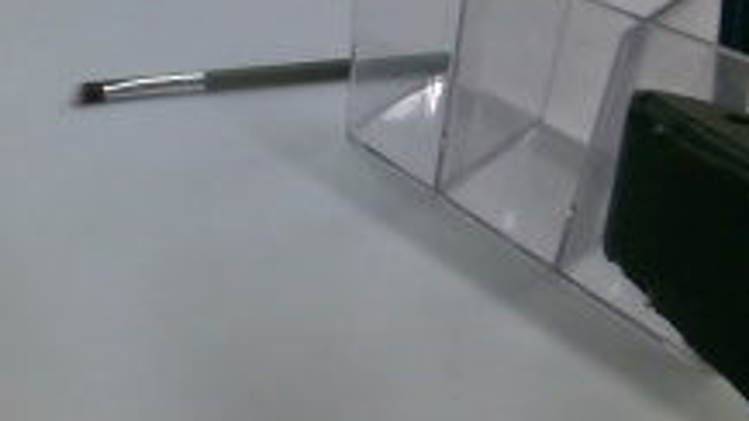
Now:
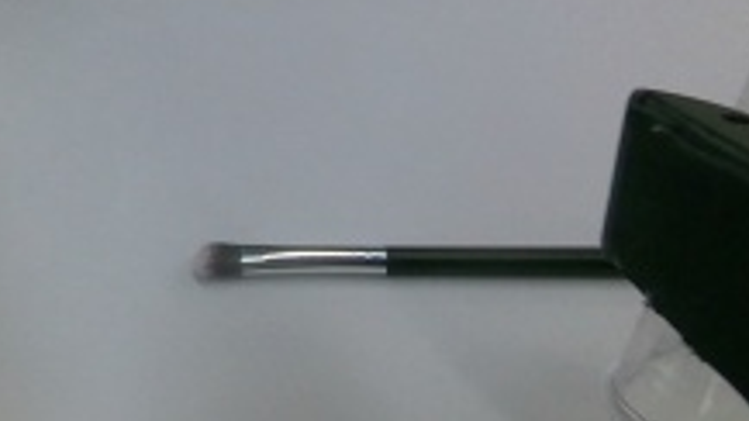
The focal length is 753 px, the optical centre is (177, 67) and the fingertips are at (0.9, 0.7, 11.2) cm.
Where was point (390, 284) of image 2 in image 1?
[210, 95]
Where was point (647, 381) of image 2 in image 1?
[369, 125]
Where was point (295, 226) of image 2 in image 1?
[144, 70]
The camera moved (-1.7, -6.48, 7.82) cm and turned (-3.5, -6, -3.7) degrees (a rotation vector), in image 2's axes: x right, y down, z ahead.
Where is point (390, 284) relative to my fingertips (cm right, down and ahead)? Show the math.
In image 1: (210, 95)
Lens distortion: small
Corrected for the turn = (210, 95) rotated by (3.5, 6, 3.7) degrees = (289, 54)
Parallax in y = 54 - 284 = -230 px
Pixels from centre = 54 - 67 = -13 px
Depth = (focal length * move down - pixels from centre * move ahead) / parallax = (753 * (-6.48) - (-13) * 7.82) / (-230) = (-4879.44 - (-101.66)) / (-230) = -4777.78 / (-230) = 20.8 cm
Right of the camera = (x - centre x) * depth / focal length = (390 - 177) * 20.8 / 753 = 5.9 cm
Down from the camera = (y - centre y) * depth / focal length = (284 - 67) * 20.8 / 753 = 6.0 cm
Offset = (right, down, depth) - fingertips = (5.9, 6.0, 20.8) - (0.9, 0.7, 11.2) = (5.0, 5.3, 9.6) cm
Between the fingers? no
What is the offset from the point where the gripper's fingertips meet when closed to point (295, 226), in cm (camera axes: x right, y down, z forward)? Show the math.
In image 1: (144, 70)
Lens distortion: small
Corrected for the turn = (144, 70) rotated by (3.5, 6, 3.7) degrees = (224, 24)
Parallax in y = 24 - 226 = -202 px
Pixels from centre = 24 - 67 = -43 px
Depth = (focal length * move down - pixels from centre * move ahead) / parallax = (753 * (-6.48) - (-43) * 7.82) / (-202) = (-4879.44 - (-336.26)) / (-202) = -4543.18 / (-202) = 22.5 cm
Right of the camera = (x - centre x) * depth / focal length = (295 - 177) * 22.5 / 753 = 3.5 cm
Down from the camera = (y - centre y) * depth / focal length = (226 - 67) * 22.5 / 753 = 4.8 cm
Offset = (right, down, depth) - fingertips = (3.5, 4.8, 22.5) - (0.9, 0.7, 11.2) = (2.6, 4.1, 11.3) cm
Between the fingers? no
